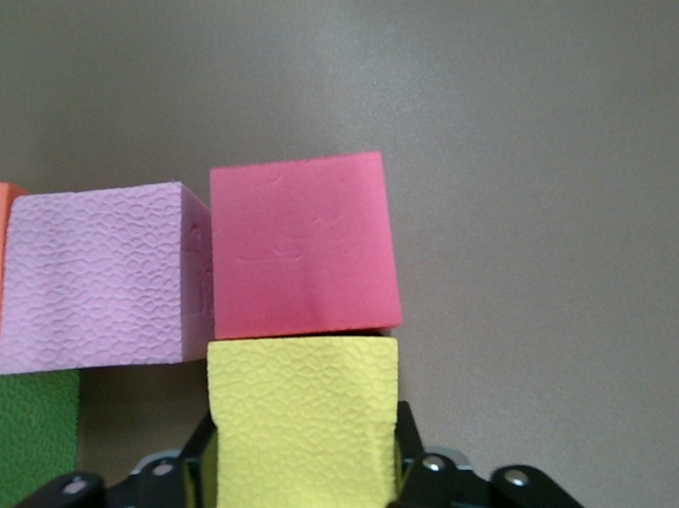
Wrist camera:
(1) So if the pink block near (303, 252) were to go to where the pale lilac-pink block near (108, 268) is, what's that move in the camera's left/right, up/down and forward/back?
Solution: Left: 6.1 cm, down: 0.5 cm, back: 0.3 cm.
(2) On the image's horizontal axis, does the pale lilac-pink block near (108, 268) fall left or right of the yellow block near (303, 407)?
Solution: Left.
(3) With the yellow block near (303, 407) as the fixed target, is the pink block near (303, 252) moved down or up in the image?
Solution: Down.
